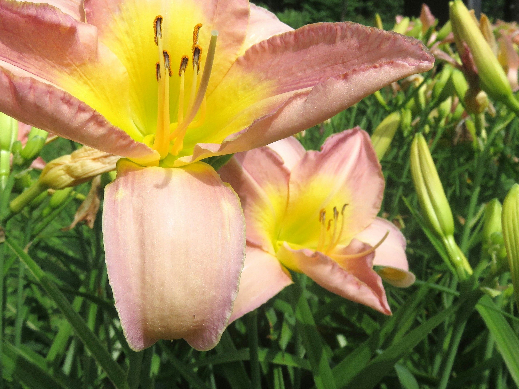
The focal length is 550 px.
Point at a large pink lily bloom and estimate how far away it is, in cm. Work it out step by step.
Location: (316, 221)
Edge pixels: (238, 154), (406, 286)
Apparent size = √((406 − 238)² + (286 − 154)²) = 214 px
Actual size ≈ 9.9 cm
Distance = focal length × actual size / apparent size = 550 × 9.9 / 214 = 25.4 cm
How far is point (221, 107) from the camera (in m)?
0.21
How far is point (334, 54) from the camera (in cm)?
17.7
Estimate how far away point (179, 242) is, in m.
0.16
